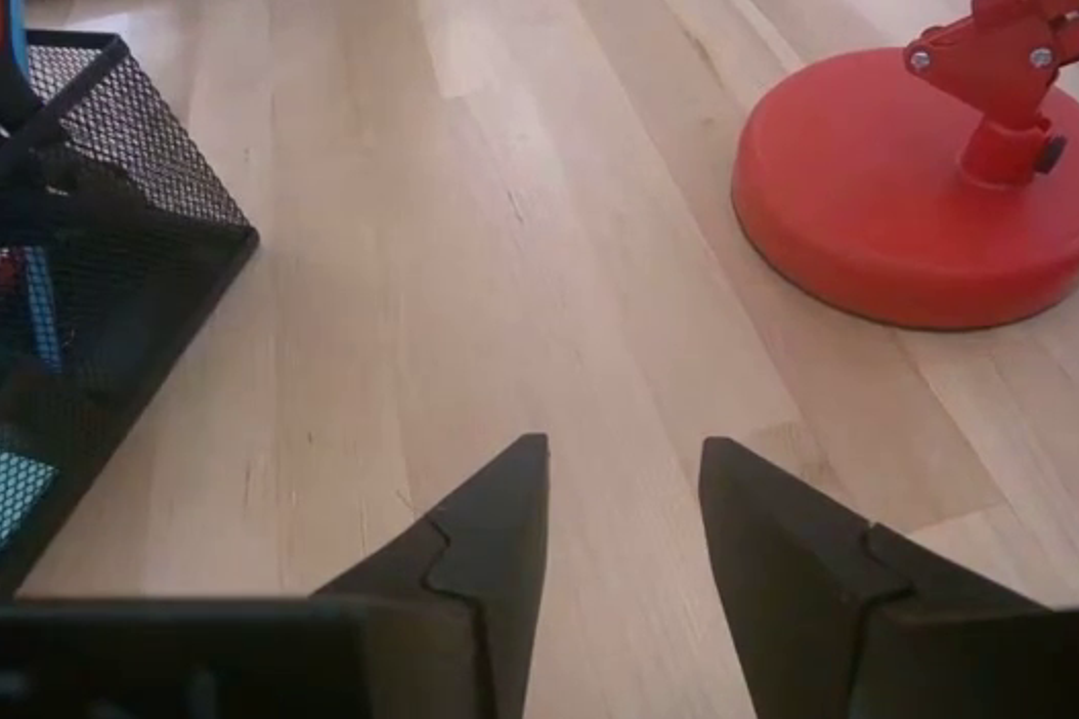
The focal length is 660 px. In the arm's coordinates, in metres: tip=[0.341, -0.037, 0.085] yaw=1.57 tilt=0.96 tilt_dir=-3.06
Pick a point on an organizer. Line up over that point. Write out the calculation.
Organizer: pixel (84, 244)
Spot straight below the gripper: (643, 614)
Offset right in the picture ≈ -0.198 m
Offset up in the picture ≈ 0.127 m
Picture right, in the arm's axes = (cos(yaw), sin(yaw)) = (cos(1.57), sin(1.57)) = (0.001, 1.000)
Picture up, in the arm's axes = (-sin(yaw), cos(yaw)) = (-1.000, 0.001)
Move = offset right * picture right + offset up * picture up = -0.198 * (0.001, 1.000) + 0.127 * (-1.000, 0.001) = (-0.127, -0.198) m
Target = tip + move = (0.341, -0.037) + (-0.127, -0.198) = (0.214, -0.235) m
Length of the move = sqrt((-0.127)^2 + (-0.198)^2) = 0.235 m
Lined up already (within 0.02 m)? 0.235 >= 0.02, so no
